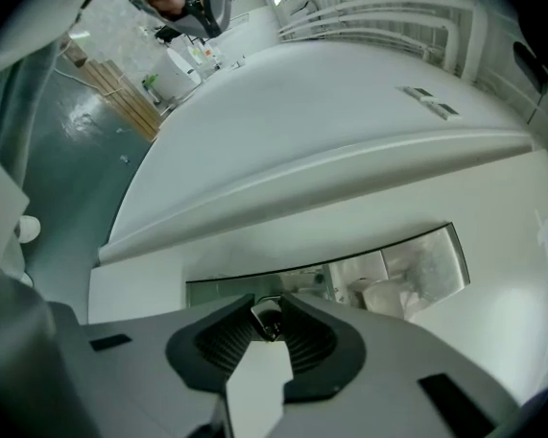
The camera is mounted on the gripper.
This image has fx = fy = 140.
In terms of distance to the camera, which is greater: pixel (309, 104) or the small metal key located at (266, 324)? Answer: Pixel (309, 104) is further.
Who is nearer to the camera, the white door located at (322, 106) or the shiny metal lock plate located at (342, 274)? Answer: The shiny metal lock plate, by the look of it.
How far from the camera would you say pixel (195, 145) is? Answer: About 46.8 cm.
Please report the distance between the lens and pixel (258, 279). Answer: The depth is 14.2 cm.
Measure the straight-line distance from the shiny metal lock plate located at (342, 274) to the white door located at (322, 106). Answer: approx 41.4 cm
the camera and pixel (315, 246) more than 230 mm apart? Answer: no
